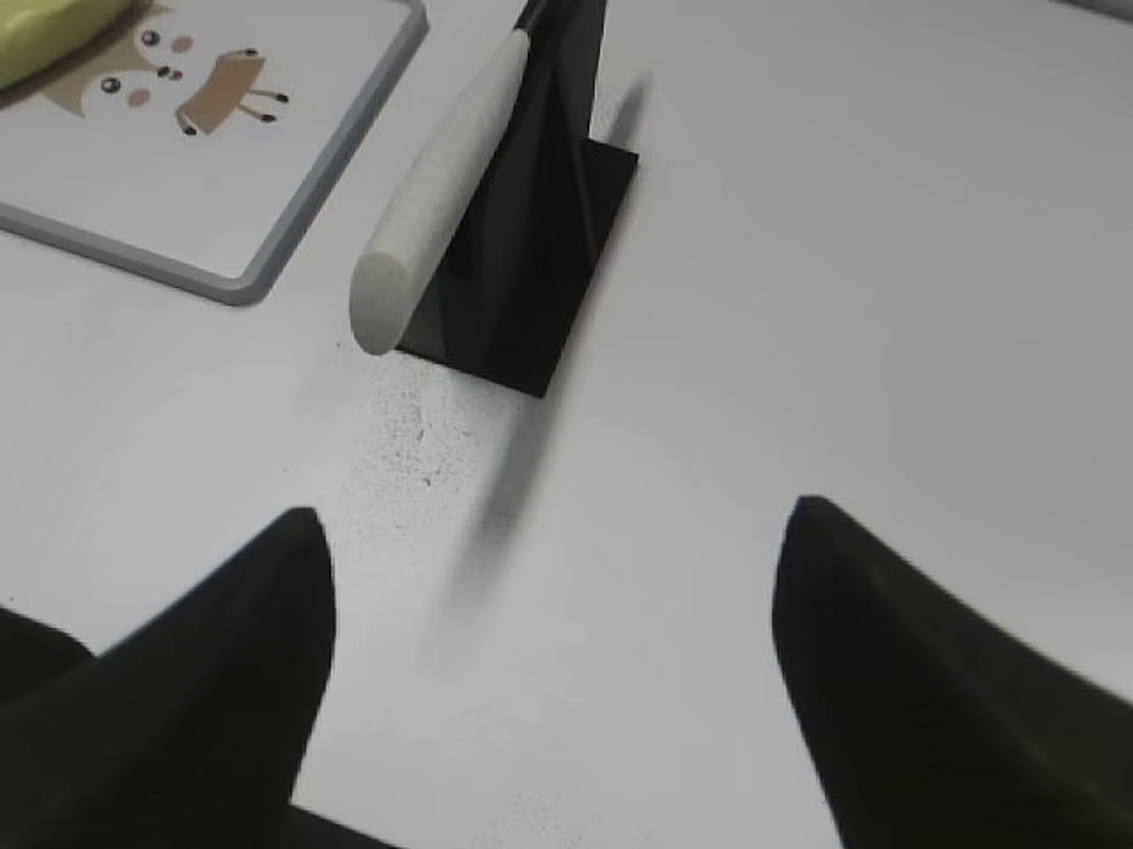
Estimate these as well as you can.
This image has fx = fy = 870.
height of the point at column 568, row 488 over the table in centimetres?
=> 0.0 centimeters
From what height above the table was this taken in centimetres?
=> 35.3 centimeters
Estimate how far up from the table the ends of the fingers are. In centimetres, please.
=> 23.5 centimeters
